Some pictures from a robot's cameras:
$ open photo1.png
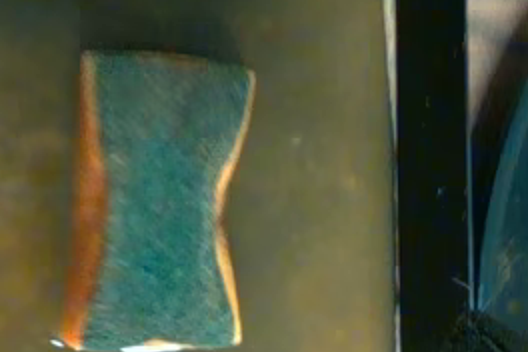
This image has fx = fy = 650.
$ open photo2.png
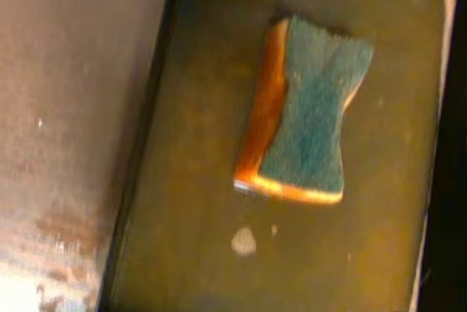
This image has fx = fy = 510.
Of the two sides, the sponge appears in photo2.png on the right.
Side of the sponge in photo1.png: left.
